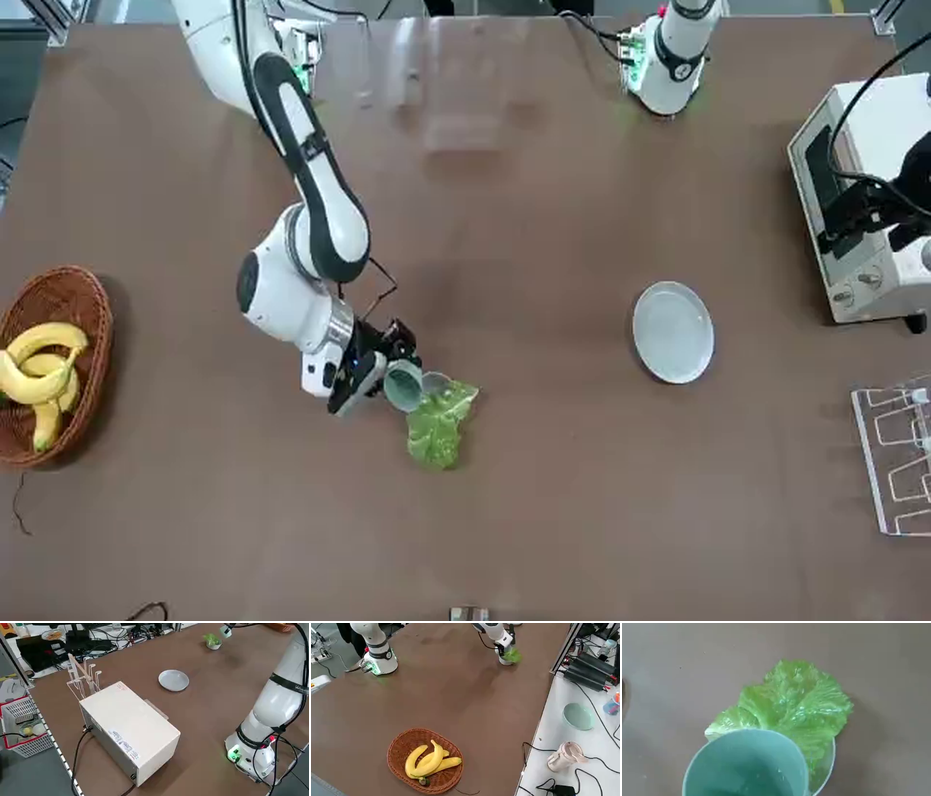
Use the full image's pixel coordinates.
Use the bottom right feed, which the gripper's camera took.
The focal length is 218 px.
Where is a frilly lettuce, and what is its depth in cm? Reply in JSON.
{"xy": [794, 713], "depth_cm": 22.1}
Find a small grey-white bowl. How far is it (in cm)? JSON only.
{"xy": [827, 771], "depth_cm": 20.1}
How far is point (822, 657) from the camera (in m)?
0.285
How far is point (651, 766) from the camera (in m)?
0.408
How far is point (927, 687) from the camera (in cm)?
21.8
